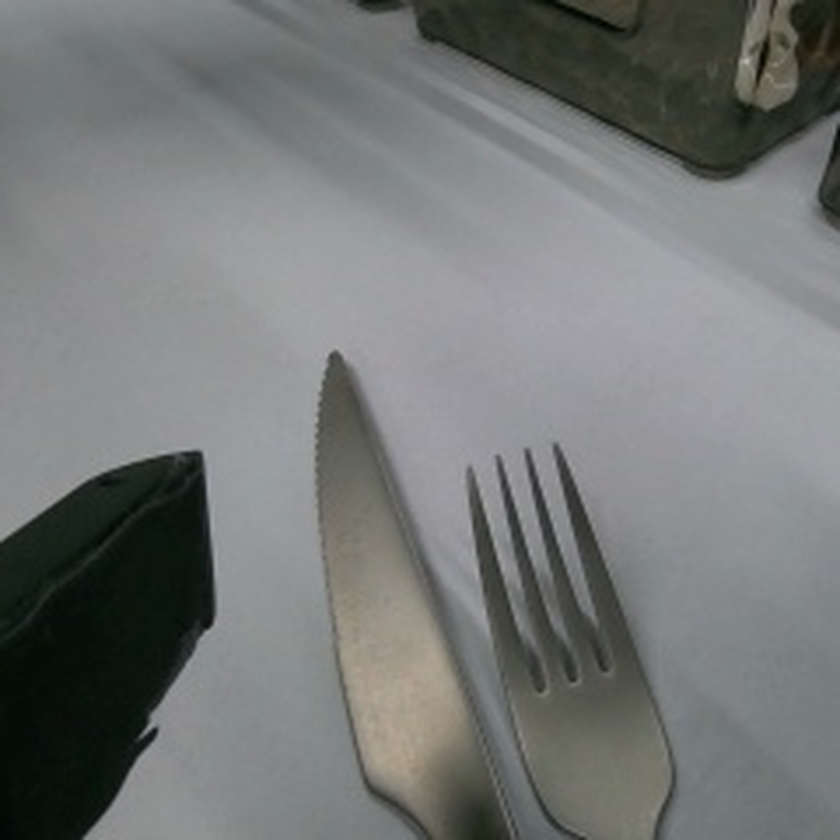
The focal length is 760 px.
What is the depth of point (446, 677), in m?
0.131
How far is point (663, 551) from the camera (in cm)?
14.5
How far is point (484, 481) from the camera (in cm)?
15.9
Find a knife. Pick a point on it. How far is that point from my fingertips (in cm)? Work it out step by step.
Where the fingertips would meet: at (556, 464), depth ≈ 11.2 cm
Knife: at (383, 614), depth ≈ 14.0 cm
Ahead = object depth − fingertip depth = 14.0 − 11.2 = 2.8 cm
Right of the fingertips ≈ -3.0 cm
Down from the fingertips ≈ 2.9 cm
Total distance = √(ahead² + right² + down²) = √(2.8² + (-3.0)² + 2.9²) = 5.0 cm
